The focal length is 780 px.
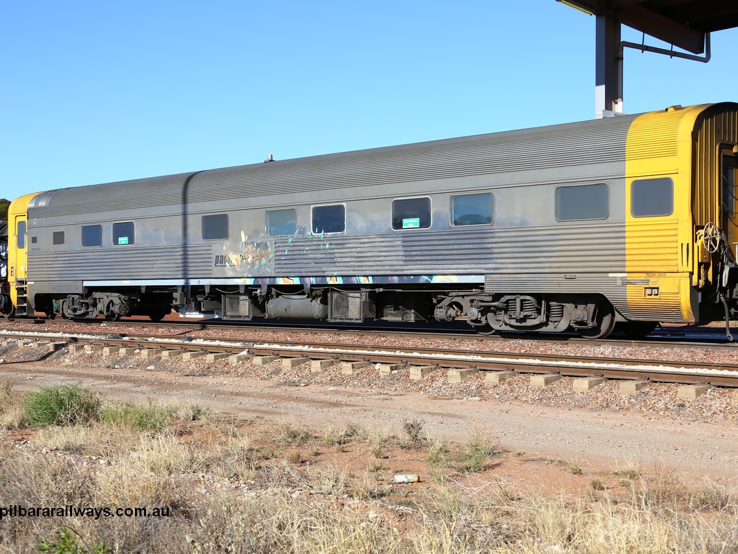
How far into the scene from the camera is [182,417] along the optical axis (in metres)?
8.56

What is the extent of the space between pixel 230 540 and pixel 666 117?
1021 centimetres

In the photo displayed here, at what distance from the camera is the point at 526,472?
6.35m

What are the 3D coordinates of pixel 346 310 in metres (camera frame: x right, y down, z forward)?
(-0.44, 0.68, 15.68)

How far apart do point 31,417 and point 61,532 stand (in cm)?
454

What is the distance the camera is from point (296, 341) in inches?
578

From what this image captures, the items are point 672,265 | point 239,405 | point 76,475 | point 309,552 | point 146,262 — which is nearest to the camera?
point 309,552

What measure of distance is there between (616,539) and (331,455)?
330cm

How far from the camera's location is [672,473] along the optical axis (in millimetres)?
6111

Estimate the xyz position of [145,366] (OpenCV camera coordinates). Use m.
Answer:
(-3.84, 1.53, 13.35)

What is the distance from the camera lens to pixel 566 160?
41.8 feet

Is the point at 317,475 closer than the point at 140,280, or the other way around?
the point at 317,475

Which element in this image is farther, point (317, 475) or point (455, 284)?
point (455, 284)

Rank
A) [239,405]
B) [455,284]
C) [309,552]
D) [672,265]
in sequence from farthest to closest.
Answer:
[455,284] > [672,265] > [239,405] > [309,552]

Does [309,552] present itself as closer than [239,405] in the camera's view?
Yes

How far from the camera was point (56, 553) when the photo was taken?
3884mm

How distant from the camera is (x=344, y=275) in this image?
15.3m

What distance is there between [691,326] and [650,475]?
12.6 meters

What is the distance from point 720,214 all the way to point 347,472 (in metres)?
8.36

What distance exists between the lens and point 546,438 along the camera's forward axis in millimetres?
7677

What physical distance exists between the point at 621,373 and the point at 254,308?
9.64 m

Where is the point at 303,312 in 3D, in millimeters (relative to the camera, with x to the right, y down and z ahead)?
(-1382, 739, 16444)

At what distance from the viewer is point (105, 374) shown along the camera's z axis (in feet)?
41.6
